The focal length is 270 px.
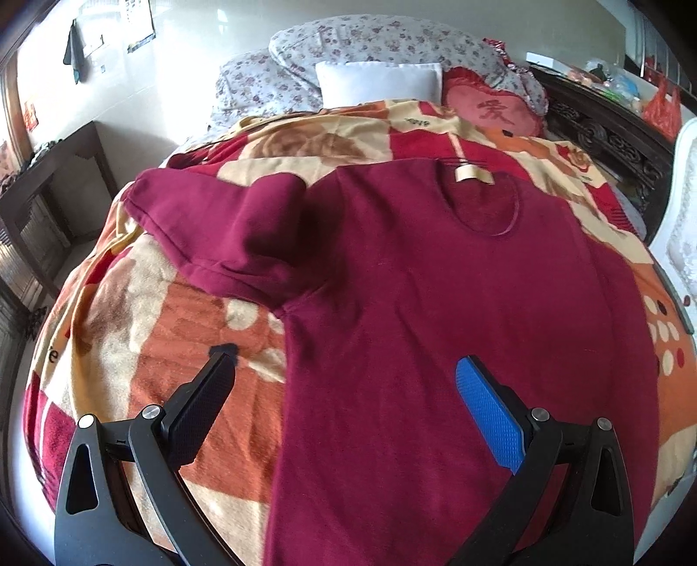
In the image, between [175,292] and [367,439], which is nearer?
[367,439]

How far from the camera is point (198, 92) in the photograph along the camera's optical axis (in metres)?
0.910

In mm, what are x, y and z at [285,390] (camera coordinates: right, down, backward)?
(-43, 76, -180)

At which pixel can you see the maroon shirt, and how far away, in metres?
(435, 304), 0.217 metres

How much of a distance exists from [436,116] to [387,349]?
54.2 cm

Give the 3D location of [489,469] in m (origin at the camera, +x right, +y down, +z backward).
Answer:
(0.098, 0.125, -0.130)

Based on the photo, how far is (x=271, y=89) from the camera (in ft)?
2.314

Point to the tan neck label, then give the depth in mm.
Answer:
(474, 174), 267 mm

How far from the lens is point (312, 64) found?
26.49 inches

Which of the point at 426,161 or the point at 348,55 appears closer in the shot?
the point at 426,161

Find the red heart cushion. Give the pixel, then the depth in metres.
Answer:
[494,111], 0.652 metres

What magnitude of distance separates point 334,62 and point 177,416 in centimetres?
98.1

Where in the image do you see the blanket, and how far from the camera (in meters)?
(144, 330), 0.207 meters

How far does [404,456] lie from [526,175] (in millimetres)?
492

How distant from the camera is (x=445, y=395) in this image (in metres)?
0.170

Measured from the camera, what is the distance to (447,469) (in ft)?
0.444

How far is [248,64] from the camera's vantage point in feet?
2.156

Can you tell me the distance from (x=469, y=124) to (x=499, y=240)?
0.454 meters

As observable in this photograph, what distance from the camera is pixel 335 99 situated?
67.7cm

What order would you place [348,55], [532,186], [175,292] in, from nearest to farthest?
[175,292]
[532,186]
[348,55]

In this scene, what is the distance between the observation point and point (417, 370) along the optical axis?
0.183 meters
